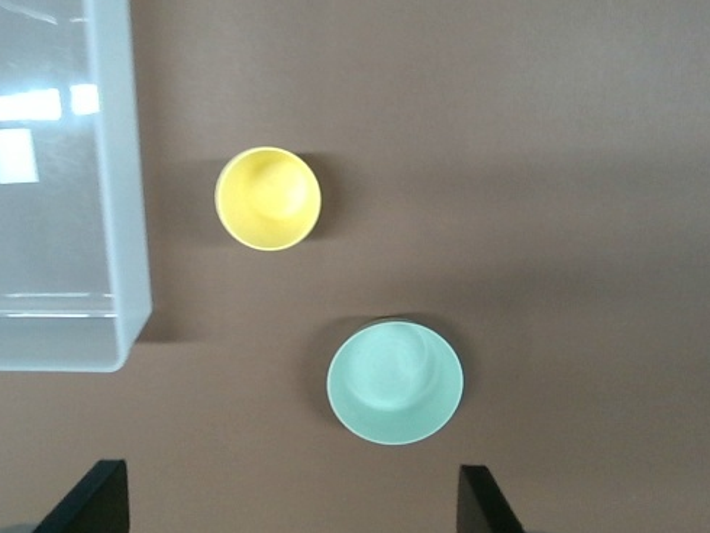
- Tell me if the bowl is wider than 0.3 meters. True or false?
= false
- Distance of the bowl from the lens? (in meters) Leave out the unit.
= 0.544
